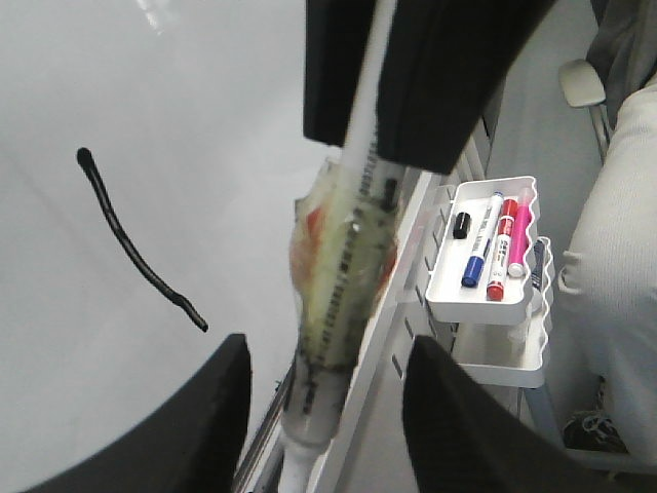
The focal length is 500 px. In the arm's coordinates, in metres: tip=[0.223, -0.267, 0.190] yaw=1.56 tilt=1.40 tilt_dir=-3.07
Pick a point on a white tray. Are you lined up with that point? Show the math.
White tray: at (453, 302)
Where the gripper would land if lowered straight down: (327, 369)
Gap right in the image ≈ 0.019 m
Gap up in the image ≈ 0.271 m
Image right, in the arm's axes = (cos(yaw), sin(yaw)) = (cos(1.56), sin(1.56)) = (0.011, 1.000)
Image up, in the arm's axes = (-sin(yaw), cos(yaw)) = (-1.000, 0.011)
Move = gap right · image right + gap up · image up = 0.019 · (0.011, 1.000) + 0.271 · (-1.000, 0.011) = (-0.271, 0.022) m
Target = tip + move = (0.223, -0.267) + (-0.271, 0.022) = (-0.048, -0.245) m
Distance to move = √((-0.271)² + 0.022²) = 0.272 m
Lined up (within 0.02 m)? 0.272 ≥ 0.02, so no
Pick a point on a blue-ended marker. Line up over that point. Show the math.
Blue-ended marker: at (487, 230)
Where the gripper would land if lowered straight down: (327, 369)
Gap right in the image ≈ 0.074 m
Gap up in the image ≈ 0.367 m
Image right, in the arm's axes = (cos(yaw), sin(yaw)) = (cos(1.56), sin(1.56)) = (0.011, 1.000)
Image up, in the arm's axes = (-sin(yaw), cos(yaw)) = (-1.000, 0.011)
Move = gap right · image right + gap up · image up = 0.074 · (0.011, 1.000) + 0.367 · (-1.000, 0.011) = (-0.366, 0.078) m
Target = tip + move = (0.223, -0.267) + (-0.366, 0.078) = (-0.143, -0.189) m
Distance to move = √((-0.366)² + 0.078²) = 0.374 m
Lined up before the move (within 0.02 m)? 0.374 ≥ 0.02, so no
